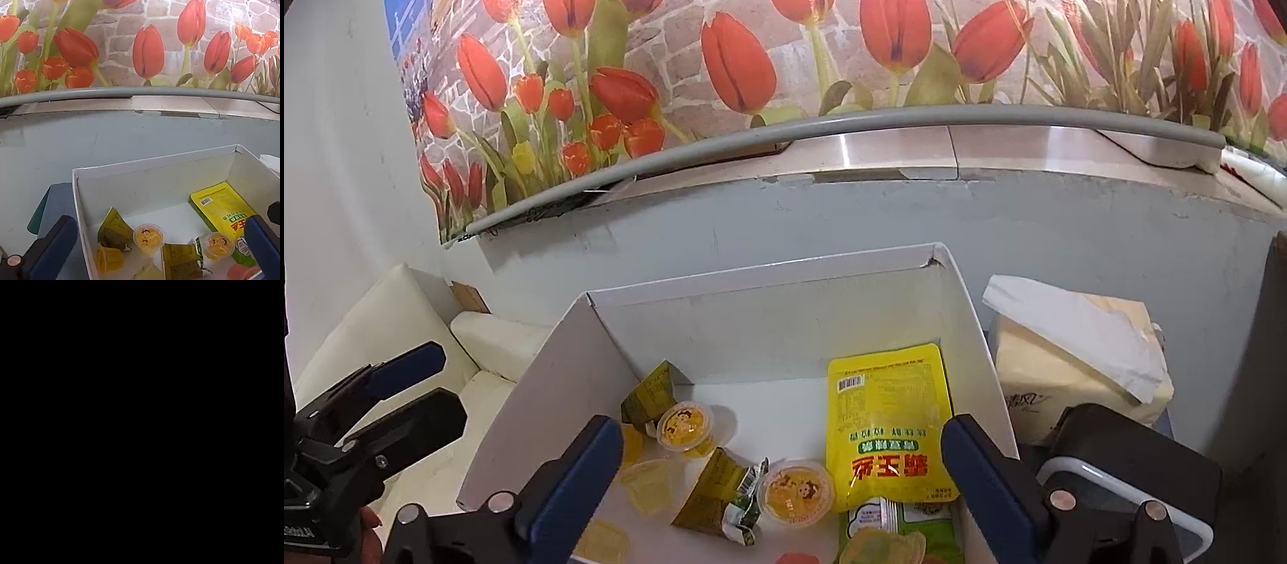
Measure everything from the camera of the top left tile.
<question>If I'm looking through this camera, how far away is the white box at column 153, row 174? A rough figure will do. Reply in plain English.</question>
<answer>Close to 0.30 metres.</answer>
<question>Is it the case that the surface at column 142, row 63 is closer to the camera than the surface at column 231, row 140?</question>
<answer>Yes.</answer>
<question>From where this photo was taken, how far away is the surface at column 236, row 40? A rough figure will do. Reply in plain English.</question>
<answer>0.35 metres, roughly.</answer>
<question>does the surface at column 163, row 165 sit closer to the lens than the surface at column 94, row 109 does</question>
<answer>Yes.</answer>
